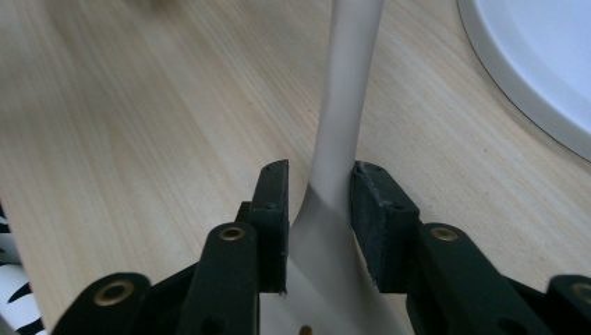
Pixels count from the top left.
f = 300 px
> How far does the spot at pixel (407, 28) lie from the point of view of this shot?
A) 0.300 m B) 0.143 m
B
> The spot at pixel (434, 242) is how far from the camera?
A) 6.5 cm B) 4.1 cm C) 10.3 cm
A
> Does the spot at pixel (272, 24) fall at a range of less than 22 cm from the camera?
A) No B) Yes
B
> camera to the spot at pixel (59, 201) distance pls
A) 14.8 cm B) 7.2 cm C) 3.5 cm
A
